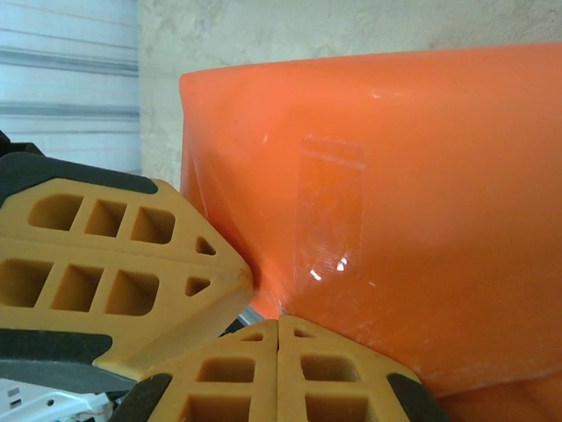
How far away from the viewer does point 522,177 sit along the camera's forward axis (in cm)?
4.6

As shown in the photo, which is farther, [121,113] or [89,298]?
[121,113]

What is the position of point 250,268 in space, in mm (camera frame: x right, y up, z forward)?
(-8, -16, 95)

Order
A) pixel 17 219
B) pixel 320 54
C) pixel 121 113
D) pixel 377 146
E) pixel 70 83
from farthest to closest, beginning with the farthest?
pixel 121 113
pixel 70 83
pixel 320 54
pixel 17 219
pixel 377 146

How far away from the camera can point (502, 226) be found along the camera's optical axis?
0.049m

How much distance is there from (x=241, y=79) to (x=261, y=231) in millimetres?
39

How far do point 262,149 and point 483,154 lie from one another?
0.157ft

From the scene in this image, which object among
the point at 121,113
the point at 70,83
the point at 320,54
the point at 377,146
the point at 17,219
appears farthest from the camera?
the point at 121,113

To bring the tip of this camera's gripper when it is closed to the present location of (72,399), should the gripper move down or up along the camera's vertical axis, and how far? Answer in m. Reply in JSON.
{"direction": "down", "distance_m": 0.147}

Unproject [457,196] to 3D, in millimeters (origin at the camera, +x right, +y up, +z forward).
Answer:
(27, 2, 52)

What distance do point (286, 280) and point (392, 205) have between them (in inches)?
1.42

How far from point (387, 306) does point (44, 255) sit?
3.01 inches

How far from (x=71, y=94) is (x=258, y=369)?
0.606m

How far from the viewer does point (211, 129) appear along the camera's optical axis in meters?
0.099

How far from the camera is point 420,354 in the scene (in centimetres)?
6.2

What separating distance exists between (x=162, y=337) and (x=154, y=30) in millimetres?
511

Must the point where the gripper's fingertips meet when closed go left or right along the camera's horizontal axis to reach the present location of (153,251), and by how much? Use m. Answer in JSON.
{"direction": "left", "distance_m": 0.032}

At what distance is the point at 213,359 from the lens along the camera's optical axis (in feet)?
0.234

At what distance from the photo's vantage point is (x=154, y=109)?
0.523 meters

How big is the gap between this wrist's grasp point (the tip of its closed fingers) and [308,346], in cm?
2.1

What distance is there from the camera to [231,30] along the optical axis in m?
0.342

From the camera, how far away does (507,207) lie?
48 mm

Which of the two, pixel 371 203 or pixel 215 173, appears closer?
pixel 371 203

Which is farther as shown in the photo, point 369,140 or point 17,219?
point 17,219

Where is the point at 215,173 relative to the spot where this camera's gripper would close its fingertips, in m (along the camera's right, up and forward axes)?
(-0.019, 0.044, 0.006)

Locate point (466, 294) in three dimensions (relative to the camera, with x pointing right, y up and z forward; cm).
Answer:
(3.0, -1.4, 5.5)

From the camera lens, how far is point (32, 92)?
0.506m
